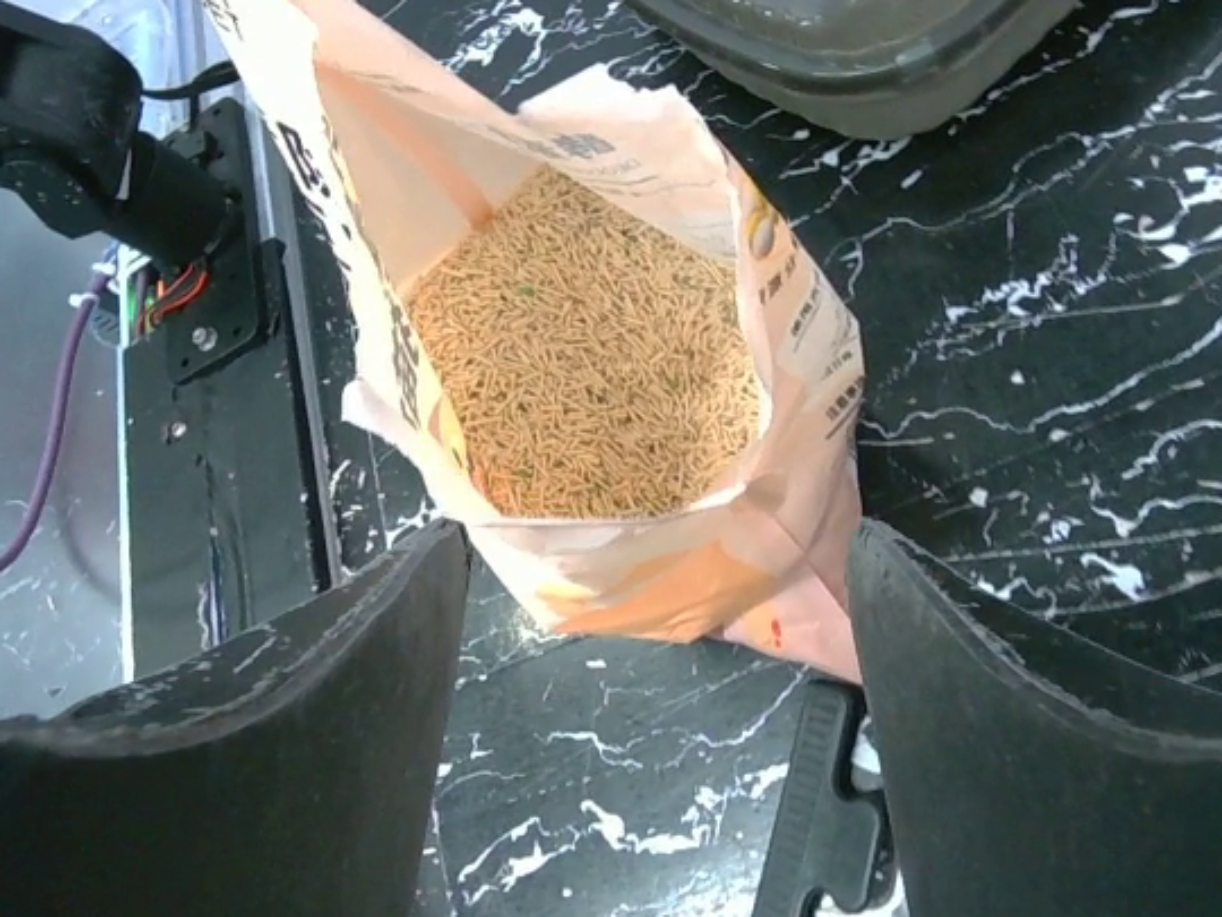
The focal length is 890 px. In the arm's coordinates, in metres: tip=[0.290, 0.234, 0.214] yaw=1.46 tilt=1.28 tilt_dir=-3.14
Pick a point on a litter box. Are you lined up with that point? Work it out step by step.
Litter box: pixel (872, 19)
Spot straight below the gripper: (867, 680)
Offset right in the image ≈ 0.036 m
Offset up in the image ≈ 0.216 m
Image right, in the arm's axes = (cos(yaw), sin(yaw)) = (cos(1.46), sin(1.46)) = (0.111, 0.994)
Image up, in the arm's axes = (-sin(yaw), cos(yaw)) = (-0.994, 0.111)
Move = offset right × image right + offset up × image up = 0.036 × (0.111, 0.994) + 0.216 × (-0.994, 0.111) = (-0.211, 0.060) m
Target = tip + move = (0.290, 0.234) + (-0.211, 0.060) = (0.079, 0.294) m
Distance to move = √((-0.211)² + 0.060²) = 0.219 m
Lined up (within 0.02 m)? 0.219 ≥ 0.02, so no
